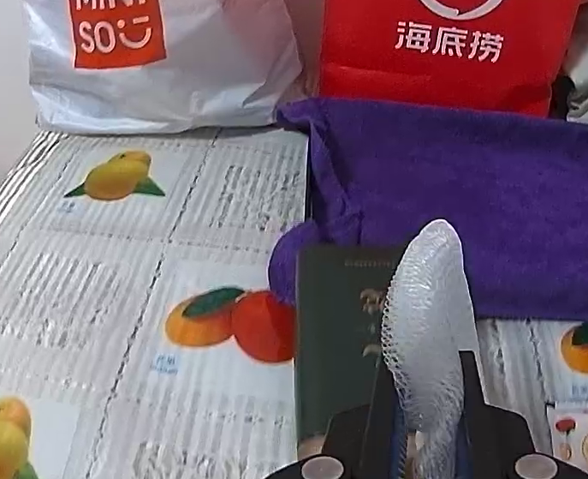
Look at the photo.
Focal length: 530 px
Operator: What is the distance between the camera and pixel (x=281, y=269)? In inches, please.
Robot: 12.2 in.
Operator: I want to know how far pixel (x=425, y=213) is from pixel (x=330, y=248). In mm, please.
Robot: It's about 138 mm.
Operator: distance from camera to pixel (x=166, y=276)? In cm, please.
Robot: Around 33.8 cm.
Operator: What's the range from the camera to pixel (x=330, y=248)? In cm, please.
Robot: Roughly 27.2 cm from the viewpoint.
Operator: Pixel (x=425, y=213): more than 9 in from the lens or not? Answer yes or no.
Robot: yes
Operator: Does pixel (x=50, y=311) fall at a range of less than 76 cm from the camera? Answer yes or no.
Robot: yes
